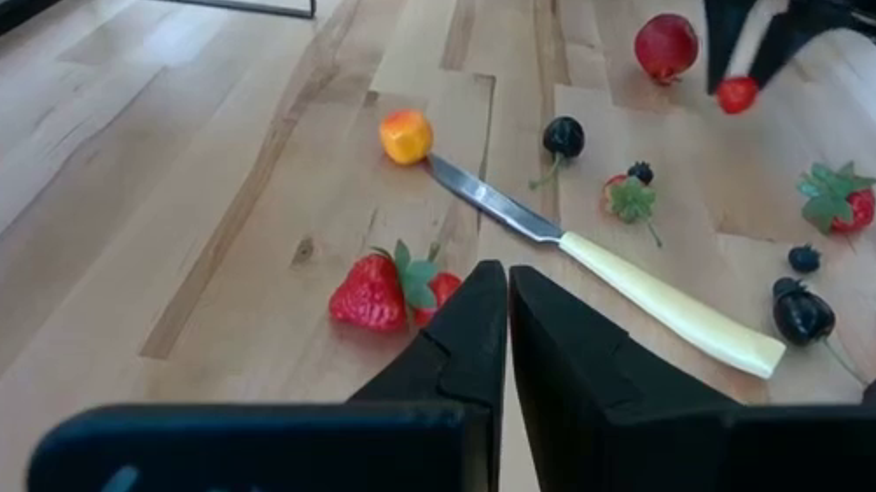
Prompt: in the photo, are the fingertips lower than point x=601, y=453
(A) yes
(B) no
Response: (B)

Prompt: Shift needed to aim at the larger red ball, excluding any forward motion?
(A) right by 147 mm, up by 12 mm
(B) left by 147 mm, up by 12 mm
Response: (A)

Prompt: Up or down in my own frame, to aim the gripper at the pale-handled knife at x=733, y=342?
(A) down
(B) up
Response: (A)

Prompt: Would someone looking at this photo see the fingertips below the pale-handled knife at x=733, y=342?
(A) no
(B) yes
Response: (A)

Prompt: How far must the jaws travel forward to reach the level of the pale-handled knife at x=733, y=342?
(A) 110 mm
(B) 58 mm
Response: (A)

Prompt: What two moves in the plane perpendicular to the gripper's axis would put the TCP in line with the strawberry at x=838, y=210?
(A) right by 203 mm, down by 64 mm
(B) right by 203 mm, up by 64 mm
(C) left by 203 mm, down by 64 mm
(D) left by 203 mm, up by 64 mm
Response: (A)

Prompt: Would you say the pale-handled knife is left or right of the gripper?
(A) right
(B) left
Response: (A)

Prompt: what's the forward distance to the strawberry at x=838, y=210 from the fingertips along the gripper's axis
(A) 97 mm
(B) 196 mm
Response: (B)

